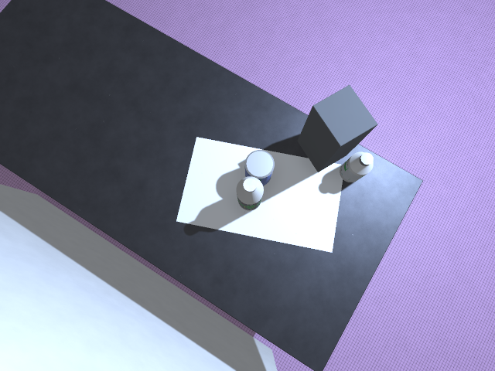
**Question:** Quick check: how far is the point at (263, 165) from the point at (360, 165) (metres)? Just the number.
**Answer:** 0.24

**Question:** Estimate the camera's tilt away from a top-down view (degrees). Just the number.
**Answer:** 12

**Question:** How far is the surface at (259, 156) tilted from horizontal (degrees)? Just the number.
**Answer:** 0

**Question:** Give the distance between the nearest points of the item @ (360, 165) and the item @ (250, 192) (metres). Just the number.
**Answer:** 0.23

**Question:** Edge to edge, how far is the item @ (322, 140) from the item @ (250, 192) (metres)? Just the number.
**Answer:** 0.17

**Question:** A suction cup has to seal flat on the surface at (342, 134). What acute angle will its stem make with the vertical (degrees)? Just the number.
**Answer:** 0

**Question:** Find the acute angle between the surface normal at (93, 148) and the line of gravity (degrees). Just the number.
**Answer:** 0

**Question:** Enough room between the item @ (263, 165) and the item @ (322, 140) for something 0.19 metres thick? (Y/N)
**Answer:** N

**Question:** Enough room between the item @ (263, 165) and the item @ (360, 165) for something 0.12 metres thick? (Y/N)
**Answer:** Y

